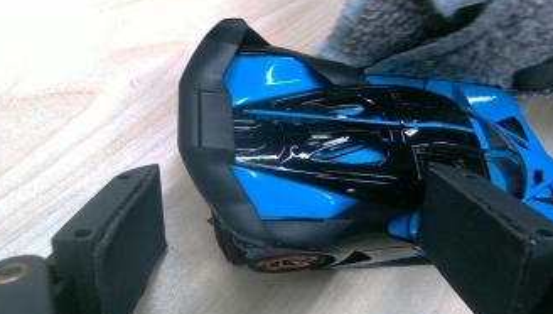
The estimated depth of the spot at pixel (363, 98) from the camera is 9.7 cm.
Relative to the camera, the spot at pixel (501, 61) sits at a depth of 13.0 cm.
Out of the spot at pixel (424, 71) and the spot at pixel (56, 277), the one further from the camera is the spot at pixel (424, 71).
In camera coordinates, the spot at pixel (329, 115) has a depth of 9.2 cm.
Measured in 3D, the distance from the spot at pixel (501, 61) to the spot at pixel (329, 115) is 7.7 cm.
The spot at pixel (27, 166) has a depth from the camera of 10.1 cm.
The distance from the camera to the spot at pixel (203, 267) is 10.5 cm.
